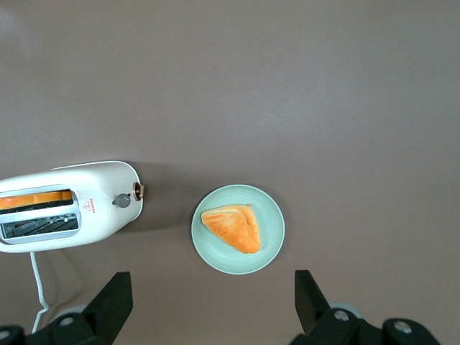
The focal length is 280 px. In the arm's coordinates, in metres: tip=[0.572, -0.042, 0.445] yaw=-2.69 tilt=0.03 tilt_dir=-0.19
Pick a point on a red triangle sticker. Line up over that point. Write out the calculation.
Red triangle sticker: pixel (88, 206)
Going straight down, the gripper lands at: (234, 174)
Gap right in the image ≈ -0.235 m
Gap up in the image ≈ -0.031 m
Image right, in the arm's axes = (cos(yaw), sin(yaw)) = (cos(-2.69), sin(-2.69)) = (-0.900, -0.436)
Image up, in the arm's axes = (-sin(yaw), cos(yaw)) = (0.436, -0.900)
Move = gap right × image right + gap up × image up = -0.235 × (-0.900, -0.436) + (-0.031) × (0.436, -0.900) = (0.198, 0.130) m
Goal = tip + move = (0.572, -0.042) + (0.198, 0.130) = (0.770, 0.088) m
Distance to move = √(0.198² + 0.130²) = 0.237 m
Lined up before the move (within 0.02 m)? 0.237 ≥ 0.02, so no
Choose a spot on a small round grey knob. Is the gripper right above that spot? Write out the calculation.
Small round grey knob: pixel (123, 202)
Going straight down, the gripper lands at: (234, 174)
Gap right in the image ≈ -0.182 m
Gap up in the image ≈ -0.027 m
Image right, in the arm's axes = (cos(yaw), sin(yaw)) = (cos(-2.69), sin(-2.69)) = (-0.900, -0.436)
Image up, in the arm's axes = (-sin(yaw), cos(yaw)) = (0.436, -0.900)
Move = gap right × image right + gap up × image up = -0.182 × (-0.900, -0.436) + (-0.027) × (0.436, -0.900) = (0.152, 0.104) m
Goal = tip + move = (0.572, -0.042) + (0.152, 0.104) = (0.724, 0.062) m
Distance to move = √(0.152² + 0.104²) = 0.184 m
Lined up (within 0.02 m)? 0.184 ≥ 0.02, so no
